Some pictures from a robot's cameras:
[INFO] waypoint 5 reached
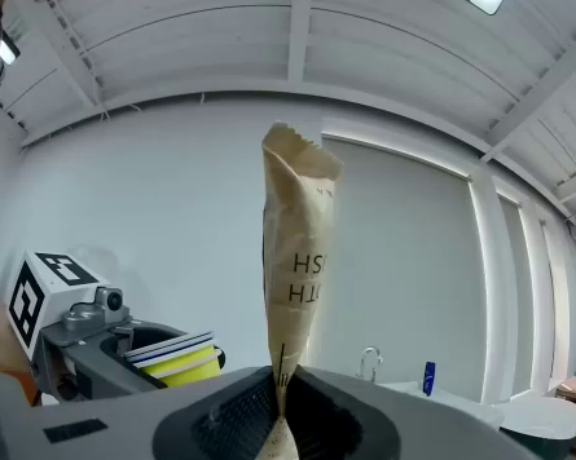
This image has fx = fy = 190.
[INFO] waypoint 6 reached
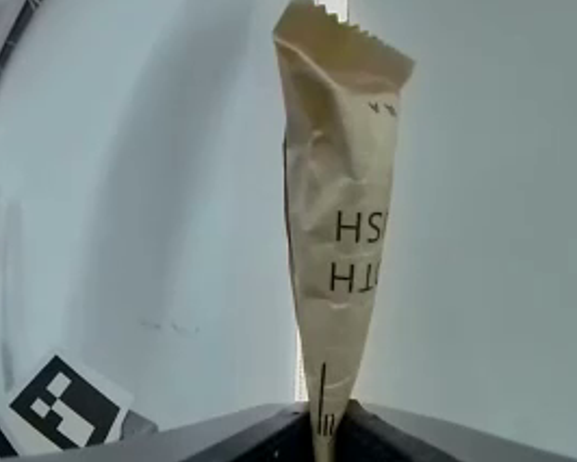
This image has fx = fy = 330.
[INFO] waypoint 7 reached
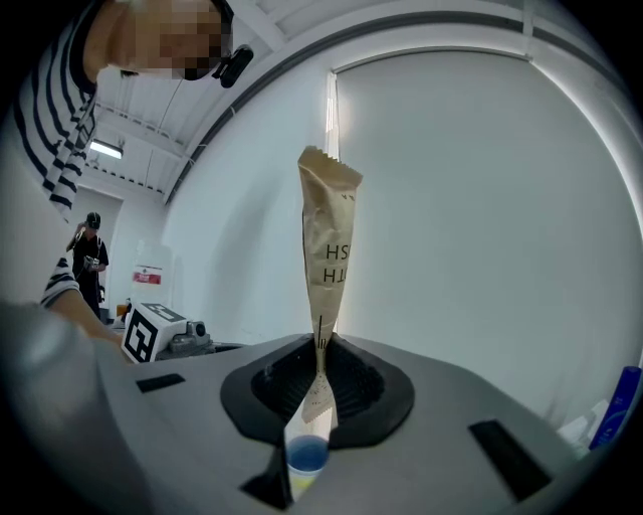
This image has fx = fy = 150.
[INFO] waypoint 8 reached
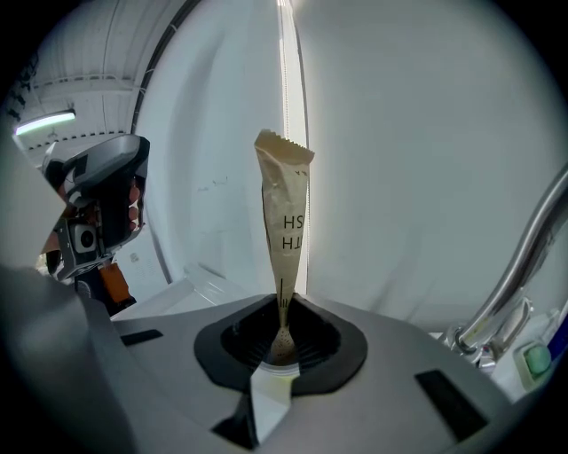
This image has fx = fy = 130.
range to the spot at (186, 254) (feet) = 1.3
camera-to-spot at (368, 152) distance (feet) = 0.7
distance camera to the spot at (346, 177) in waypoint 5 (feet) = 4.5
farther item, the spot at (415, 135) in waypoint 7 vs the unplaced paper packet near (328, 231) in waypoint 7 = spot at (415, 135) in waypoint 7
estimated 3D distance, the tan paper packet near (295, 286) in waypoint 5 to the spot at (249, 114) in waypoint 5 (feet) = 5.2
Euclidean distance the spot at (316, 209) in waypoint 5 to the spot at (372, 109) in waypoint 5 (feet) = 6.0
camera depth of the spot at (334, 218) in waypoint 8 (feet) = 0.9
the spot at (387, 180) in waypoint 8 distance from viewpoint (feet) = 0.7
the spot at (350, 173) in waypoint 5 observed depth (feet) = 4.6
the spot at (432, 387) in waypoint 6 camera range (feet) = 1.0
